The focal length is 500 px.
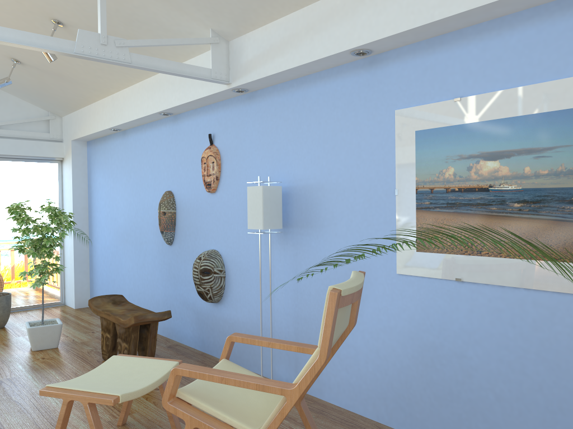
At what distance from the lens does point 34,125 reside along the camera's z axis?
652cm

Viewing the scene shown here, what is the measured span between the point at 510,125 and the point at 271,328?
208cm

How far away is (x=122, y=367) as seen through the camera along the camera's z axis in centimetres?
282

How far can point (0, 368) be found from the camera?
408 cm

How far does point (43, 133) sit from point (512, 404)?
20.7 ft

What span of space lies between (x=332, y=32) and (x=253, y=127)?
1.13 m

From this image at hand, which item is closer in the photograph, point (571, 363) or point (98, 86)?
point (571, 363)

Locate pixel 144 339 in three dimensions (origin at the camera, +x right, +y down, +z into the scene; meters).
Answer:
(-1.16, 1.03, 4.07)

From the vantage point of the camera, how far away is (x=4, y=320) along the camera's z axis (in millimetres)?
5454

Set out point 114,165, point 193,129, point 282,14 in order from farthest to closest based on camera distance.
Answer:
point 114,165, point 193,129, point 282,14

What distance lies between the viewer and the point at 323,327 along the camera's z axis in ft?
6.43

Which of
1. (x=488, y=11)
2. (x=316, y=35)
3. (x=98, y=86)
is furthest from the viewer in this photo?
(x=98, y=86)

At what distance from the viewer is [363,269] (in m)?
3.05

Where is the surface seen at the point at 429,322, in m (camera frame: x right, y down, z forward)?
(0.78, 0.59, 2.70)

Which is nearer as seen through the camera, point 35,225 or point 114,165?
point 35,225

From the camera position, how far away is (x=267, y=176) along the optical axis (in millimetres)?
3726

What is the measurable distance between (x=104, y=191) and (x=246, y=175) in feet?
9.71

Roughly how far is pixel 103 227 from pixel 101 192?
44 centimetres

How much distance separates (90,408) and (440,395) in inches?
70.2

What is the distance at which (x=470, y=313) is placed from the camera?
8.27 feet

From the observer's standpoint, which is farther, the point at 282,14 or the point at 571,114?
the point at 282,14

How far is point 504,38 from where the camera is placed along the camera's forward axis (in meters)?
2.36

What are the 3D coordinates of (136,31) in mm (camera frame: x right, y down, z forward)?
(-1190, -1457, 3945)
